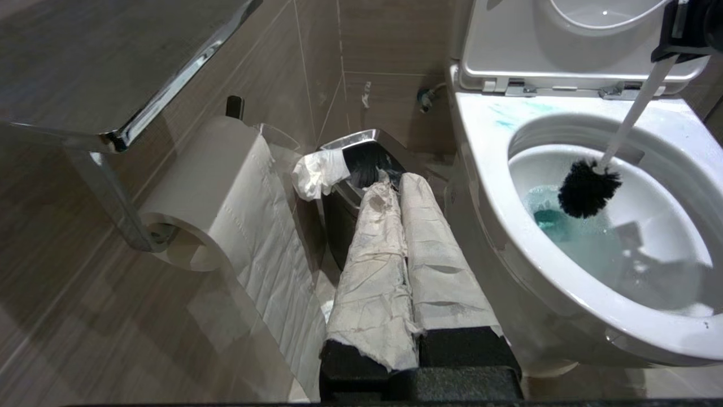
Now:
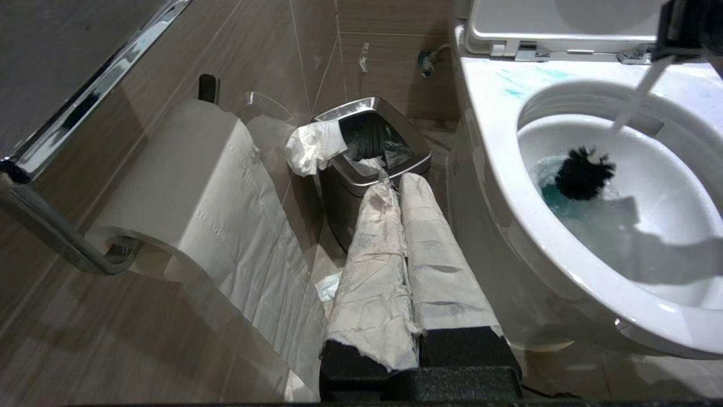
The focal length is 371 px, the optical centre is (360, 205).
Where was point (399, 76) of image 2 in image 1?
[399, 112]
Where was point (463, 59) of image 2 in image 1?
[457, 94]
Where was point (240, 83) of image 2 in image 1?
[255, 111]
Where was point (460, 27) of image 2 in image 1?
[454, 66]
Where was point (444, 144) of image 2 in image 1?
[442, 176]
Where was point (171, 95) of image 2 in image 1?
[198, 116]
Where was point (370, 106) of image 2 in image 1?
[372, 137]
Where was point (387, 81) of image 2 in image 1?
[388, 117]
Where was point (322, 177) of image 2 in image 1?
[325, 205]
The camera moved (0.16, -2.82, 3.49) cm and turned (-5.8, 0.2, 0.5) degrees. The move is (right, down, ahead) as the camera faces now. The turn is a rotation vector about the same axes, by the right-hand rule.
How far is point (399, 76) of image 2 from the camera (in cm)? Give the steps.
In image 1: (399, 112)
Lens distortion: small
Corrected for the turn = (399, 112) rotated by (5.8, -0.2, -0.5) degrees = (398, 71)
Disparity in y = 71 - 76 = -5 px, too small to triangulate
Estimated depth ≈ 111.2 cm
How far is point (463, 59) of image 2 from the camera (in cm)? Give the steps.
In image 1: (457, 94)
Lens distortion: small
Corrected for the turn = (457, 94) rotated by (5.8, -0.2, -0.5) degrees = (458, 51)
Disparity in y = 51 - 59 = -8 px, too small to triangulate
Estimated depth ≈ 64.5 cm
